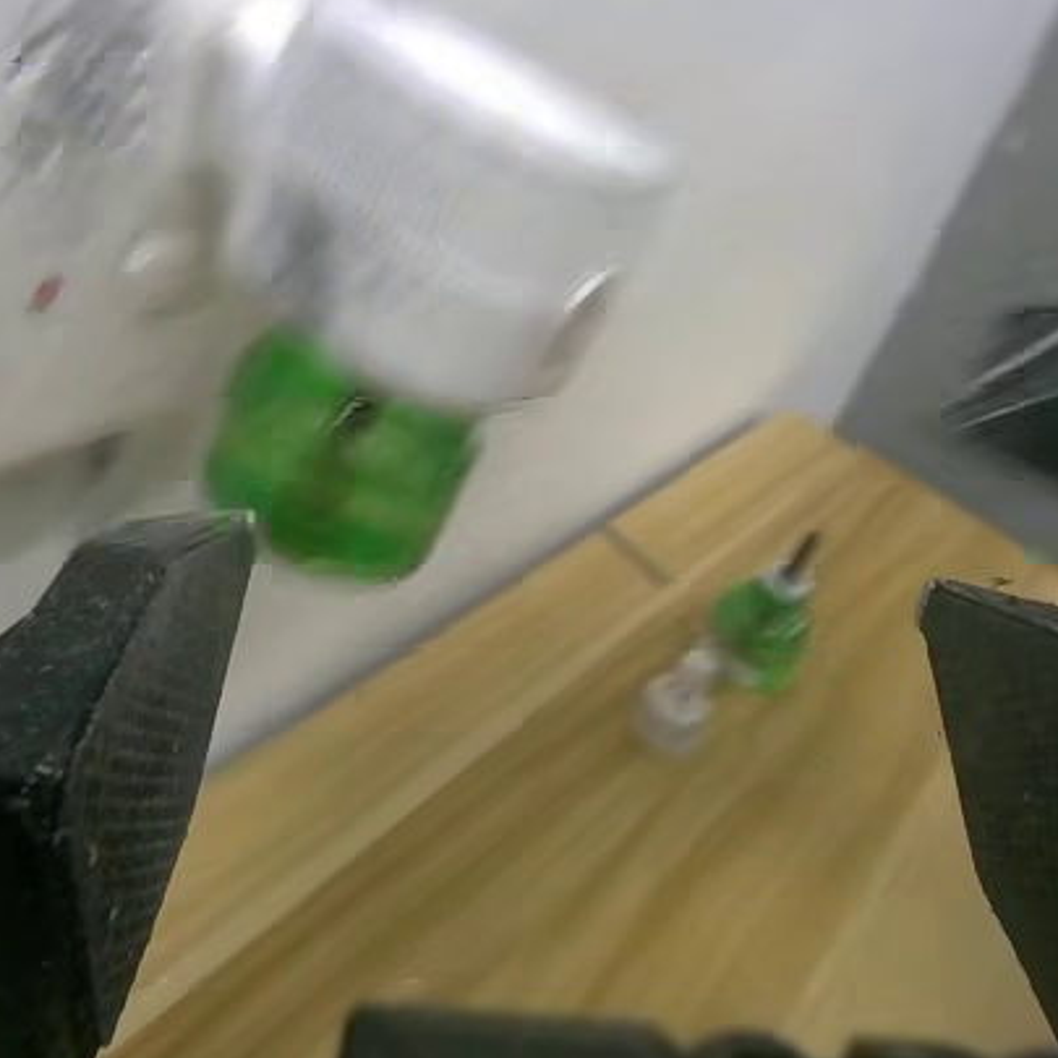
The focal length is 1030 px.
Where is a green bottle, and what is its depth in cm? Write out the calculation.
Location: (764, 615)
Opposite edges: (715, 606), (811, 614)
Apparent size = √((811 - 715)² + (614 - 606)²) = 96 px
Real size ≈ 4.4 cm
Distance from the camera = focal length · real size / apparent size = 1030 · 4.4 / 96 = 47.2 cm
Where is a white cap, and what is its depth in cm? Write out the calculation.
Location: (479, 202)
Opposite edges: (261, 113), (601, 308)
Apparent size = √((601 - 261)² + (308 - 113)²) = 392 px
Real size ≈ 5.3 cm
Distance from the camera = focal length · real size / apparent size = 1030 · 5.3 / 392 = 13.9 cm
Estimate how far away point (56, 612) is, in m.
0.073
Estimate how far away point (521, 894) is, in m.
0.333
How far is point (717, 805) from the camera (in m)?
0.377
